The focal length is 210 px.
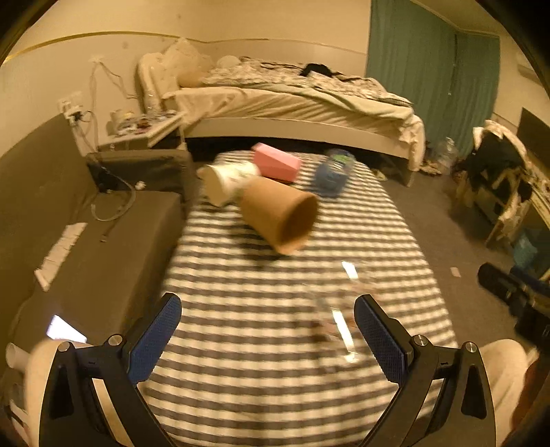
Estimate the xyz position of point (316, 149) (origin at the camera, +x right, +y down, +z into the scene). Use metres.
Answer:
(0.404, -0.708, 1.613)

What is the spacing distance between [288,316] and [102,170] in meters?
0.980

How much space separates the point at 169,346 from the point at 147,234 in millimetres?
512

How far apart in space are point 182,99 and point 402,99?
5.243 ft

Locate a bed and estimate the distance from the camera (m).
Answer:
(292, 100), 1.178 m

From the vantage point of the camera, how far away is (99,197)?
0.725 meters

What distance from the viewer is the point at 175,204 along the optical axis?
0.756 m

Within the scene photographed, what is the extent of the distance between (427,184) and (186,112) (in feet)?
7.334

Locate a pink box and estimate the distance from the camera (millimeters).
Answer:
[275,162], 397 millimeters

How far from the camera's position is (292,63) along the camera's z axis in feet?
5.612

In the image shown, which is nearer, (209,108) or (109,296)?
(109,296)

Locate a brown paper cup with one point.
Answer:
(280, 215)

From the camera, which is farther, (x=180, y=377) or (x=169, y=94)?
(x=169, y=94)

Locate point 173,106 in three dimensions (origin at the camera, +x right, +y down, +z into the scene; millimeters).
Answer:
(-672, -928, 1210)

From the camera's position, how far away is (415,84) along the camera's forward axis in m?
1.929

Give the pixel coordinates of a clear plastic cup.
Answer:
[338, 309]

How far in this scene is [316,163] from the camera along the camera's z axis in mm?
503

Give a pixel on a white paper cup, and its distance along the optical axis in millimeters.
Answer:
(224, 182), 318 millimeters

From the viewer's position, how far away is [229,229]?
1.068 feet

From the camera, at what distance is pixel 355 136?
128.7 centimetres

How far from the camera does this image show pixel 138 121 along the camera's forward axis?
95.3 cm

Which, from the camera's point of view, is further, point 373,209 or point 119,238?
point 119,238

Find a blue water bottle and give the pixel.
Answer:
[331, 174]
